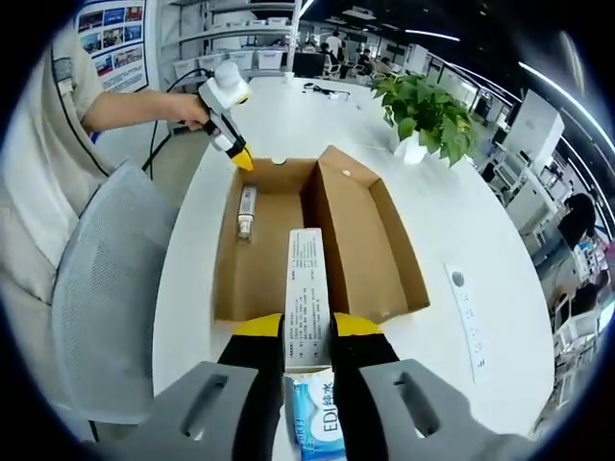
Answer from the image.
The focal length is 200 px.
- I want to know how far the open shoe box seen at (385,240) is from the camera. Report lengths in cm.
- Approximately 36.6 centimeters
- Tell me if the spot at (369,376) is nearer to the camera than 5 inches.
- Yes
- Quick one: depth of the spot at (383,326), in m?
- Approximately 0.285 meters
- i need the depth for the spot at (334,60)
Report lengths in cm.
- Approximately 385.3 centimeters
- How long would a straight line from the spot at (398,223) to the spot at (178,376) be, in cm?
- Approximately 46.2 centimeters
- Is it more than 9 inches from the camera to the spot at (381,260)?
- Yes
